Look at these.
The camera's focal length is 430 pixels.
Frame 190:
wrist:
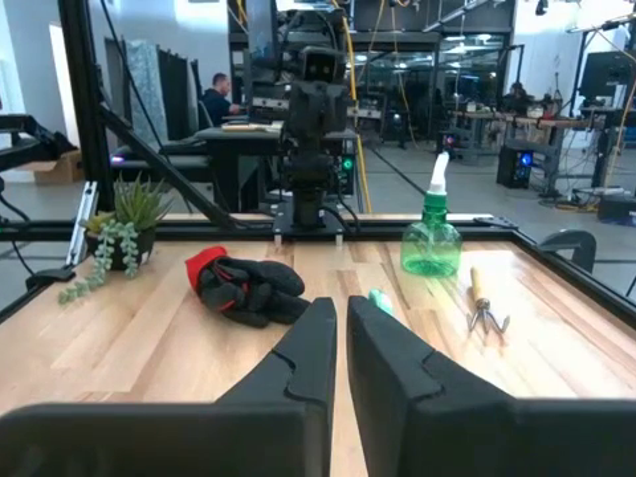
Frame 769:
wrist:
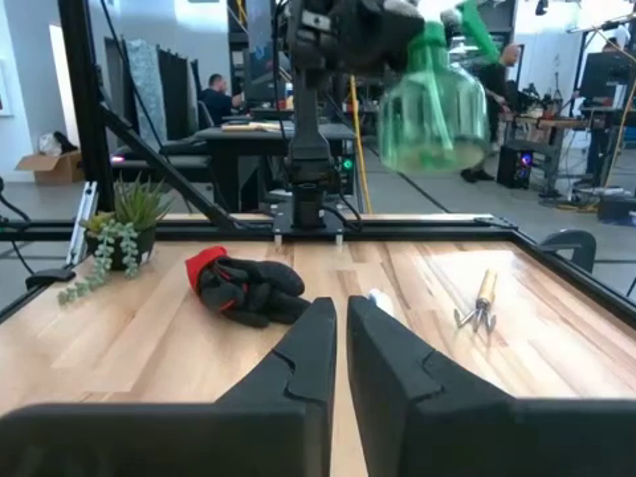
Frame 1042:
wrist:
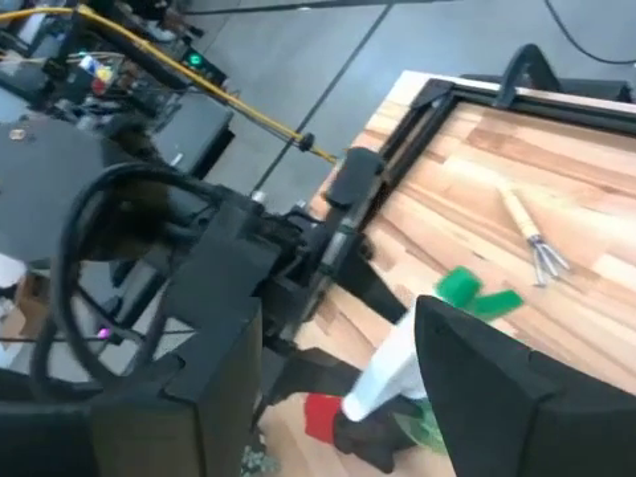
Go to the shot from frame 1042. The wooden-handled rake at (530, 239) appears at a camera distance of 0.51 m.
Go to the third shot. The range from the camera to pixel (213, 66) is 4.56 m.
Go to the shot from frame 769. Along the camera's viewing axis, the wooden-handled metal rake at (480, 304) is 0.52 m out.
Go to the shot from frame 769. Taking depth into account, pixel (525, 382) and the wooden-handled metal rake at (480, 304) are 0.14 m apart.
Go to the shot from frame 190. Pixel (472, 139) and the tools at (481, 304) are 5.82 m apart.
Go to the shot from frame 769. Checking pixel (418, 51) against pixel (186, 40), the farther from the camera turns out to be pixel (186, 40).
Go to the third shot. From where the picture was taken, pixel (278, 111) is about 3.26 m away.
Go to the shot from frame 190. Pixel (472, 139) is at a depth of 5.85 m.
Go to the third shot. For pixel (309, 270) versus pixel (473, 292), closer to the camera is pixel (473, 292).
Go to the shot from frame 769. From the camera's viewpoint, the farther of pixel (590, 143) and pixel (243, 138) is pixel (590, 143).
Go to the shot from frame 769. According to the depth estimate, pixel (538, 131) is 4.98 m from the camera.
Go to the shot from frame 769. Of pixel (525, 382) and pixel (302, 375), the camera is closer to pixel (302, 375).
